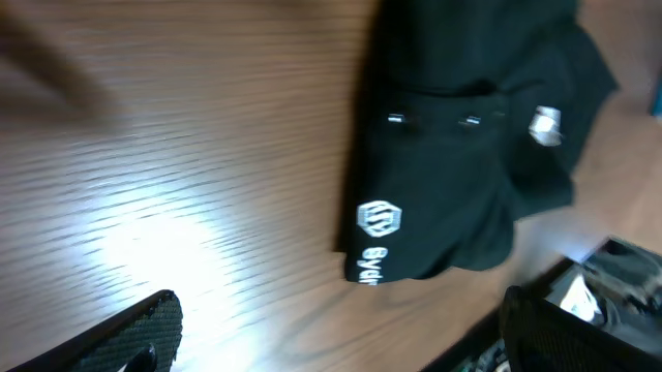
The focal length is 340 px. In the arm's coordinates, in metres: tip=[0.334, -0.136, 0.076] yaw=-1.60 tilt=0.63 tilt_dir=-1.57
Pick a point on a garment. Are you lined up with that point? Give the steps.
Garment: at (477, 62)
Spot straight below the gripper: (223, 192)
Gap right in the picture ≈ 0.130 m
Gap up in the picture ≈ 0.056 m
Picture right, in the arm's axes = (cos(yaw), sin(yaw)) = (cos(-1.60), sin(-1.60)) = (-0.029, -1.000)
Picture up, in the arm's axes = (-sin(yaw), cos(yaw)) = (1.000, -0.029)
Move = gap right × picture right + gap up × picture up = 0.130 × (-0.029, -1.000) + 0.056 × (1.000, -0.029) = (0.052, -0.132) m
Goal = tip + move = (0.334, -0.136) + (0.052, -0.132) = (0.386, -0.268) m
Length of the move = √(0.052² + (-0.132)²) = 0.142 m
Lined up (within 0.02 m)? 0.142 ≥ 0.02, so no
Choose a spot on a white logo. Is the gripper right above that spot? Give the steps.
White logo: at (380, 215)
Spot straight below the gripper: (223, 192)
Gap right in the picture ≈ 0.077 m
Gap up in the picture ≈ -0.024 m
Picture right, in the arm's axes = (cos(yaw), sin(yaw)) = (cos(-1.60), sin(-1.60)) = (-0.029, -1.000)
Picture up, in the arm's axes = (-sin(yaw), cos(yaw)) = (1.000, -0.029)
Move = gap right × picture right + gap up × picture up = 0.077 × (-0.029, -1.000) + (-0.024) × (1.000, -0.029) = (-0.026, -0.076) m
Goal = tip + move = (0.334, -0.136) + (-0.026, -0.076) = (0.308, -0.212) m
Length of the move = √((-0.026)² + (-0.076)²) = 0.080 m
Lined up (within 0.02 m)? 0.080 ≥ 0.02, so no
